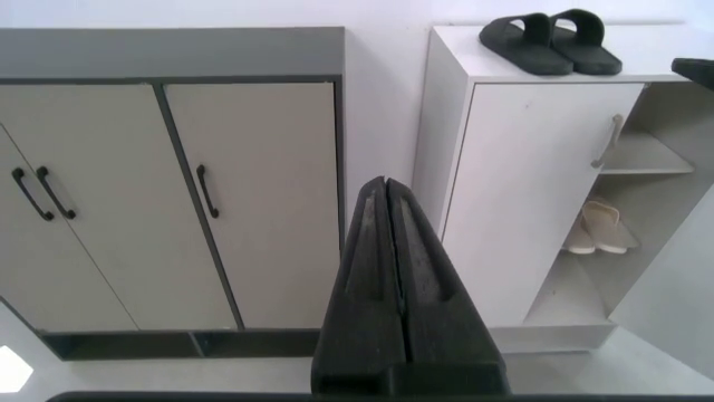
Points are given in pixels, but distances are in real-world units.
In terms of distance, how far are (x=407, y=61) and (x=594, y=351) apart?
829 millimetres

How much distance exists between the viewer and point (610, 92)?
0.46 meters

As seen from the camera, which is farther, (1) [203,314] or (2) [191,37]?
(1) [203,314]

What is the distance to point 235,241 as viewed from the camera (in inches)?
24.15

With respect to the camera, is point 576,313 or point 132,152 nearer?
point 132,152

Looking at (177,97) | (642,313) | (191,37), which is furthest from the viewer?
(642,313)

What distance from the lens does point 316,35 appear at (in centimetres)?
58.8

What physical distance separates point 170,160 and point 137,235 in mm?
178

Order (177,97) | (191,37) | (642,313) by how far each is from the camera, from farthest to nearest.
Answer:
(642,313) > (191,37) > (177,97)

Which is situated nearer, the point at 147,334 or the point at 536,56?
the point at 536,56

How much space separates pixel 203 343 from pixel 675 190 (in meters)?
1.00

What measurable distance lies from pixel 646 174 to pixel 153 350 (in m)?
1.14

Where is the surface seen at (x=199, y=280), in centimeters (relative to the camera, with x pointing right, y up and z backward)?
(-28.8, -13.8, -67.8)

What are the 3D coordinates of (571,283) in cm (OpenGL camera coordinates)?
(52.4, -18.5, -87.6)

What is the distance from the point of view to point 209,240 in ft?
2.00

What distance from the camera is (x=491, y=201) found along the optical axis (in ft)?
1.87

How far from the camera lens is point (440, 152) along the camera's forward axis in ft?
1.91

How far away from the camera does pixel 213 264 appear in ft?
2.13

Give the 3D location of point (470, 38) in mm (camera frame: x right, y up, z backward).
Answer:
(183, 265, -575)

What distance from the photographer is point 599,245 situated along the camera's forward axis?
0.72 meters

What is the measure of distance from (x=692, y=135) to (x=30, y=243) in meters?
1.14

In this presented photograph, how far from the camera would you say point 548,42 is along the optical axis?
498 mm

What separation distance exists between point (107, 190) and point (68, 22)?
32.6 centimetres
